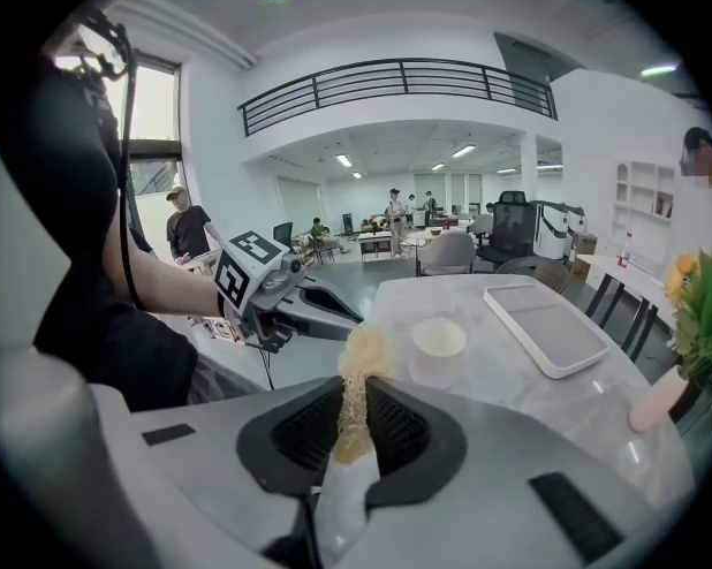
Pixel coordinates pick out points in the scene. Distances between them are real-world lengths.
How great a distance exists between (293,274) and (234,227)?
10.056 feet

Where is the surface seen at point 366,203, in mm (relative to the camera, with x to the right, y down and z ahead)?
(320, -2410, 4901)

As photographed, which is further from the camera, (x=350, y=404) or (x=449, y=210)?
(x=449, y=210)

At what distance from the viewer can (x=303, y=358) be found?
121.8 cm

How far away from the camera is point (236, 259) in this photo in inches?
6.13

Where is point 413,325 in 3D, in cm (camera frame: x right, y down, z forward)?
(13.5, 9.7, 39.4)

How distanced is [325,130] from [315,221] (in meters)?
2.377

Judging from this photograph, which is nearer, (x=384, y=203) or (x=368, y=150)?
(x=368, y=150)

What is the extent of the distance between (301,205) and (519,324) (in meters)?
4.878

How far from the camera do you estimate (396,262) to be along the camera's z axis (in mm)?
2811

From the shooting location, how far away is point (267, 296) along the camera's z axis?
176 millimetres

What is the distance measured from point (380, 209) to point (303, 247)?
8.889 feet

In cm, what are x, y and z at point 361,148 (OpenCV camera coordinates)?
(10.3, -291.2, 318.1)

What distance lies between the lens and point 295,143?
232.1 cm

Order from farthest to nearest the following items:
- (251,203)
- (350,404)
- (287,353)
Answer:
(251,203) > (287,353) > (350,404)

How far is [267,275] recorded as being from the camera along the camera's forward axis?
18.5 centimetres

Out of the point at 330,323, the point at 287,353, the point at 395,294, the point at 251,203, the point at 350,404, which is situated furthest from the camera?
the point at 251,203

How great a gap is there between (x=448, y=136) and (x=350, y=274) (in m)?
3.164

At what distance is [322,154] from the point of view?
3362mm

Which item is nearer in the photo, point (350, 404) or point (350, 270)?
point (350, 404)

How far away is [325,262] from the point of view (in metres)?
3.484

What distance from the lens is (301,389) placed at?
3.25 inches

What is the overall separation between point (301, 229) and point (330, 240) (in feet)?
3.094
